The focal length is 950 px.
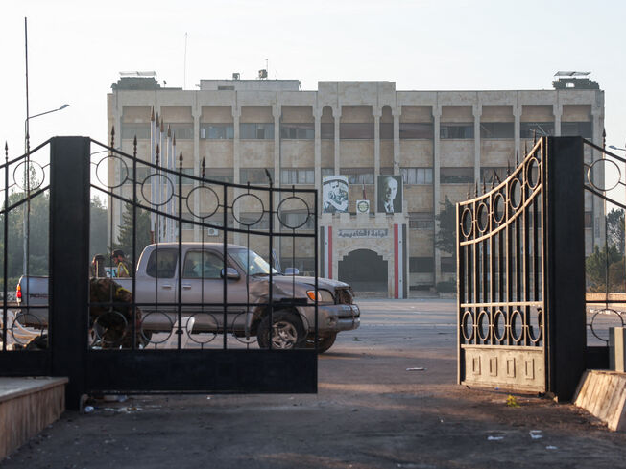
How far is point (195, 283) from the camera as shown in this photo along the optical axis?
598 inches

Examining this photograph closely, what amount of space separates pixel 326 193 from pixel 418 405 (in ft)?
185

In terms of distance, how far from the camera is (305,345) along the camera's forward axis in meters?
14.8

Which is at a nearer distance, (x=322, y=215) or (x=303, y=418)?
(x=303, y=418)

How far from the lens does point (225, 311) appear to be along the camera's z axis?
28.1ft

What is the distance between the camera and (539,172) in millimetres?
9721

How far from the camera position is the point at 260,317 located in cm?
1245

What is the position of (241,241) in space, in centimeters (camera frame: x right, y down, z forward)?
(-566, 53, 7569)

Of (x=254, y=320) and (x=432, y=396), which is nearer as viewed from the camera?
(x=432, y=396)

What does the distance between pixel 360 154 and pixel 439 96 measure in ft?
25.2

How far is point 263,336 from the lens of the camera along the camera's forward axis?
48.0 feet

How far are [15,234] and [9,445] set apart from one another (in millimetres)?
75738

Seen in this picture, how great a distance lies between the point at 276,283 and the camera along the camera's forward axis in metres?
14.9

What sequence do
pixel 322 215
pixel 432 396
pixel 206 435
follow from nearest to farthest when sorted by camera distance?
pixel 206 435, pixel 432 396, pixel 322 215

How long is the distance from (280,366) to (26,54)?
33463 millimetres

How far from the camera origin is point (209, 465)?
6.44 m

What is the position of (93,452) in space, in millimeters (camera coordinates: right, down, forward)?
(-1598, 1588, 6991)

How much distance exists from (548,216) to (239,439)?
396cm

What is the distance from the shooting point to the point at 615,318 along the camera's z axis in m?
29.8

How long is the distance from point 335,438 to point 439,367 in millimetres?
6450

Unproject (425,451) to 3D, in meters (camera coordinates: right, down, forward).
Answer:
(0.82, 1.57, 6.91)

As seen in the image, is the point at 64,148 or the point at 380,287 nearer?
the point at 64,148

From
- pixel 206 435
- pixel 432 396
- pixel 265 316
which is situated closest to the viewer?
pixel 206 435
